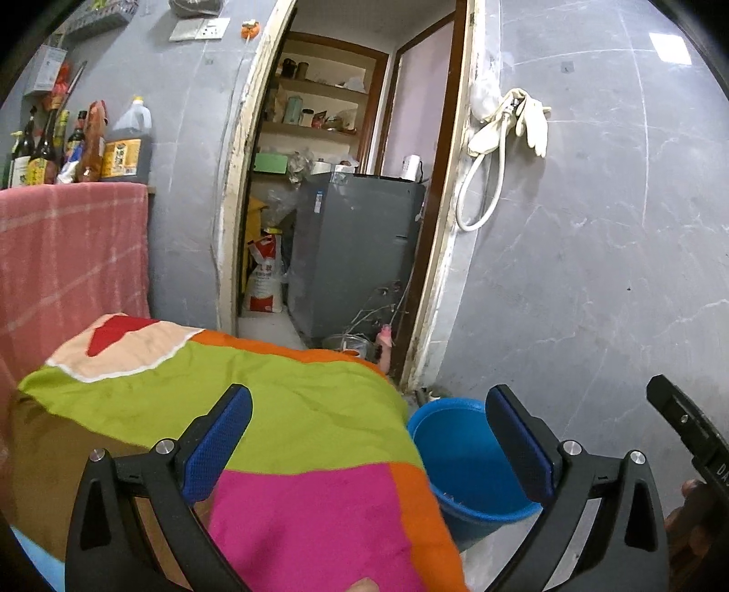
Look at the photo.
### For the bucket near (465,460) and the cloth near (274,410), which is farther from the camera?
The bucket is more distant.

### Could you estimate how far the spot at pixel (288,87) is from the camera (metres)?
The spot at pixel (288,87) sits about 1.511 metres away.

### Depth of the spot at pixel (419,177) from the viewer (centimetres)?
Its depth is about 123.5 centimetres.

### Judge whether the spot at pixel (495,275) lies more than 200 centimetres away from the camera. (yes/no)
No

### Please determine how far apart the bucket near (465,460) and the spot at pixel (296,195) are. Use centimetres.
164.4 centimetres

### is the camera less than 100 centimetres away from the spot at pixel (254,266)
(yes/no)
No

